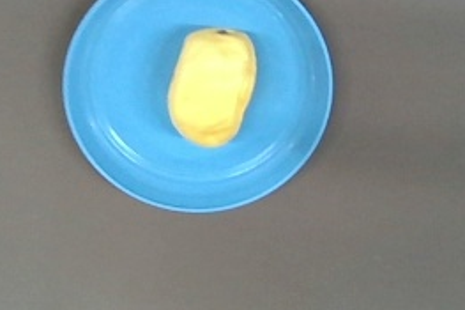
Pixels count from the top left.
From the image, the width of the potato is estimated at 0.05 metres.
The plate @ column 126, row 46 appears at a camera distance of 0.51 metres.
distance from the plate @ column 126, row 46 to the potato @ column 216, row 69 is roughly 0.08 metres
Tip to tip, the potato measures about 0.08 metres.
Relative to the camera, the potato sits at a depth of 0.47 metres.
